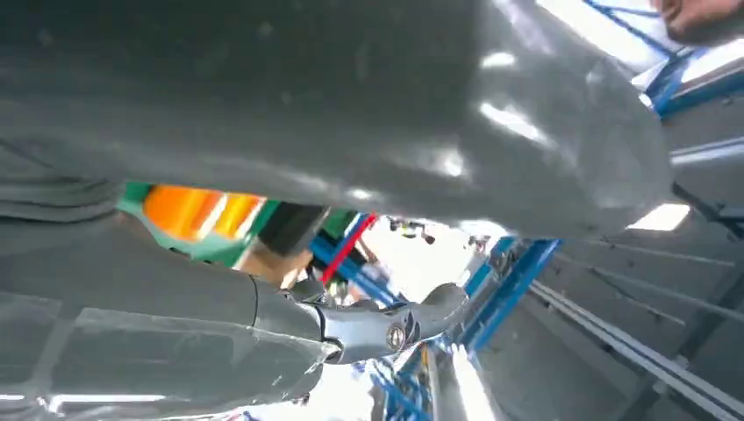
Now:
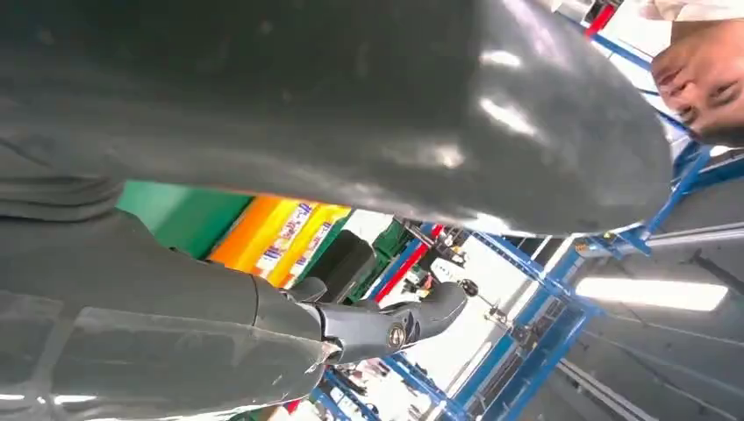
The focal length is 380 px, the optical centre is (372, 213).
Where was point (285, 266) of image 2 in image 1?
hidden
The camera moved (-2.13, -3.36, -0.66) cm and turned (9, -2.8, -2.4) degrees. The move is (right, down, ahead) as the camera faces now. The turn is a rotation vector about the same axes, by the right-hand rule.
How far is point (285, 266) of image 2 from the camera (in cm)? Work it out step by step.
Match in image 1: hidden, so can't triangulate
Depth ≈ 56.6 cm
